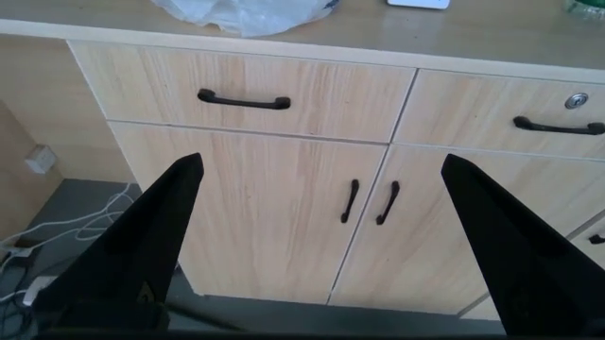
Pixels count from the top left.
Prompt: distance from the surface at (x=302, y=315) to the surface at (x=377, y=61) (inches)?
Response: Best guess: 36 in.

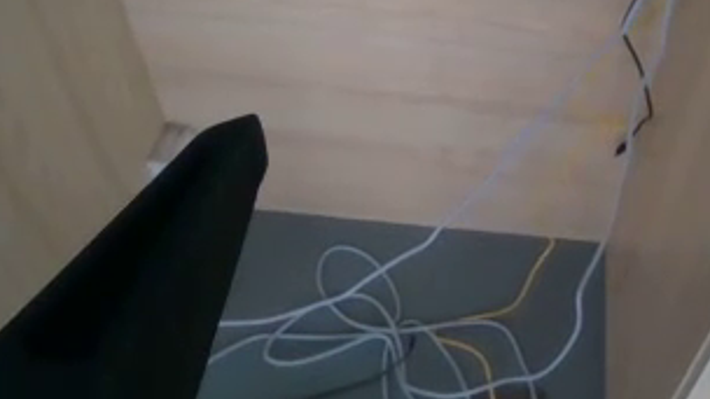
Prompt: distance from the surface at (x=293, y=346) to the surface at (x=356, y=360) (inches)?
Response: Best guess: 4 in.

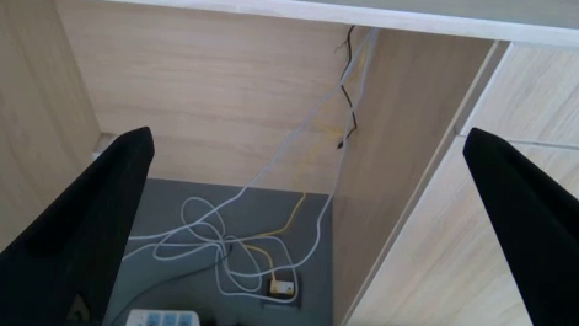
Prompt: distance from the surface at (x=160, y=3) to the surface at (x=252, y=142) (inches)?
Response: Best guess: 32 in.

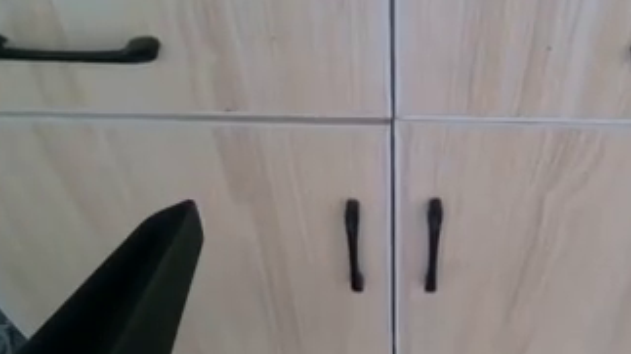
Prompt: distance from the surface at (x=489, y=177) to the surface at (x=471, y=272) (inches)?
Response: Best guess: 6 in.

